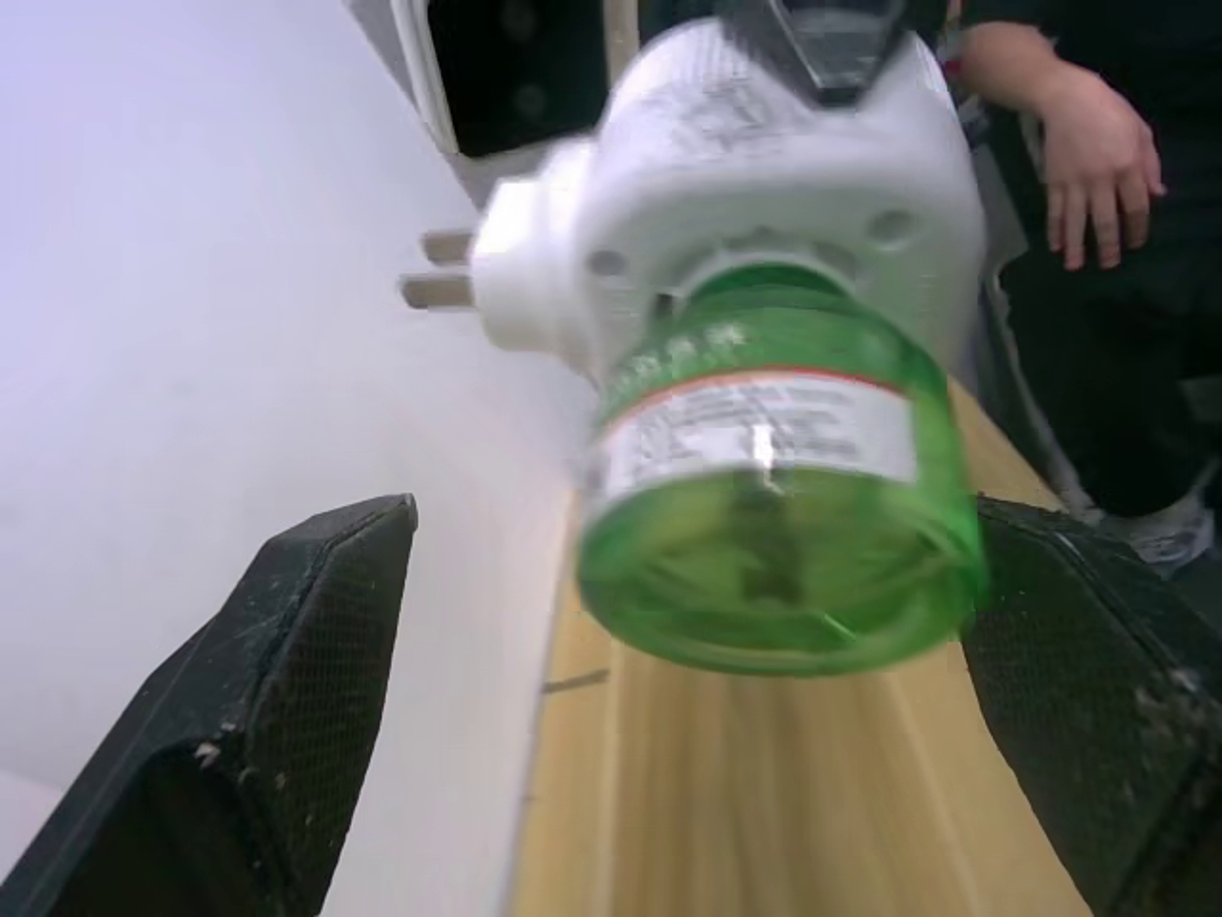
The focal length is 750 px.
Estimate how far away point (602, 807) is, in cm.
36.1
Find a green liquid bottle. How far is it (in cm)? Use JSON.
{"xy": [718, 421], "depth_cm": 7.2}
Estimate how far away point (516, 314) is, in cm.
11.1
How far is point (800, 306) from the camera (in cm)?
8.0
